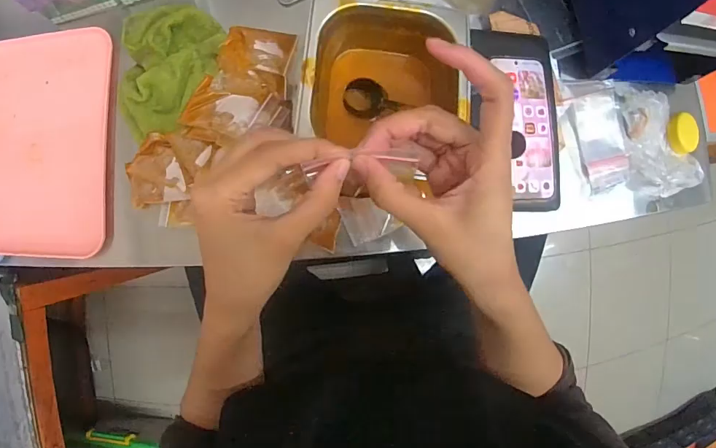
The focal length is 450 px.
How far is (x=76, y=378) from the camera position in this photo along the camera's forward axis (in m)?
1.14

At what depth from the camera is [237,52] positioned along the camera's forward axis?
18.70 inches

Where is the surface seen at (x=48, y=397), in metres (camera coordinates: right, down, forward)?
(-0.452, 0.289, 0.532)

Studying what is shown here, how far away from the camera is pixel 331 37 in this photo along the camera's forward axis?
0.43m

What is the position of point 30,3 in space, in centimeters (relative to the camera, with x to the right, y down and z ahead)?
(-39.3, -26.9, 39.1)

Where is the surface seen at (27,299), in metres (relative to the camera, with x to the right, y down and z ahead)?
(-0.464, 0.127, 0.512)

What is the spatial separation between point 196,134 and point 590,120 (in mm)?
488

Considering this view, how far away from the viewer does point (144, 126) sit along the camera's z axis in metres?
0.46

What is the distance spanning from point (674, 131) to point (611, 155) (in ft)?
0.43

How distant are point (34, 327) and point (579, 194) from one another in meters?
0.79

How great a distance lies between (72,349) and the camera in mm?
1114

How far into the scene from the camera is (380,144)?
10.40 inches

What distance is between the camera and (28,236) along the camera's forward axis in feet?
1.49

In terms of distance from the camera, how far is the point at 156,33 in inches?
18.73

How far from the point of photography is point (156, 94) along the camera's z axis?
17.87 inches
